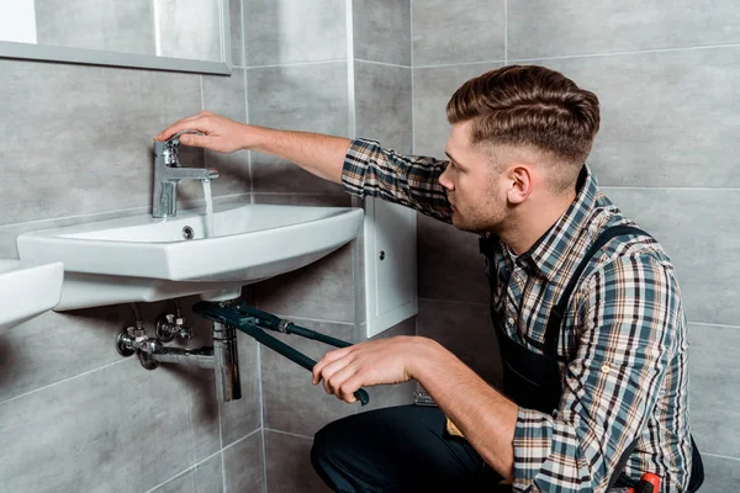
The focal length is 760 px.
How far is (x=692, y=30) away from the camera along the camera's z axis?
179 centimetres

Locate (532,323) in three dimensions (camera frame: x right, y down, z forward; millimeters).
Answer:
(290, 138, 1354)

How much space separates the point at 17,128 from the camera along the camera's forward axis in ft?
4.59

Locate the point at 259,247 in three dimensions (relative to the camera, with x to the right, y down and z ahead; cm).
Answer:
(-20, 0, 135)

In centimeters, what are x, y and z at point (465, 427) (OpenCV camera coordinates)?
(14, 27, 111)

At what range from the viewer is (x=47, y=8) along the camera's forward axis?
146 cm

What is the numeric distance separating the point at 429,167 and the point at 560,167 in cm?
40

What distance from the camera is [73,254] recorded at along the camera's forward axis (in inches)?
51.2

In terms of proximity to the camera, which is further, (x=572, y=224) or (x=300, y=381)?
(x=300, y=381)

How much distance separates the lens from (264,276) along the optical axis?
1.51m

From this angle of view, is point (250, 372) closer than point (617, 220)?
No

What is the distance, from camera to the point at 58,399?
1.51m

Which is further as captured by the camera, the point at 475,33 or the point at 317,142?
the point at 475,33

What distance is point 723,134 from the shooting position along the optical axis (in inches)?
70.5

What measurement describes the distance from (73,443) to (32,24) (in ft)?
2.73

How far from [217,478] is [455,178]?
107 centimetres

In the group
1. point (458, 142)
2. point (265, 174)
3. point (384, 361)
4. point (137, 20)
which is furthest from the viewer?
point (265, 174)

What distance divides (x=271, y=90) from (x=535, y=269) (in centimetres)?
89

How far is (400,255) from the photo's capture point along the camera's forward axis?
2.10 metres

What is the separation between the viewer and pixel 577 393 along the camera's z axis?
110 centimetres

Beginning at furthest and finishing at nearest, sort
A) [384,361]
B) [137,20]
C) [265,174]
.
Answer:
[265,174] → [137,20] → [384,361]

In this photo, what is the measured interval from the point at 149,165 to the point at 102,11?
336 mm

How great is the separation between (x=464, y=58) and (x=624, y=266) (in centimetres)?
105
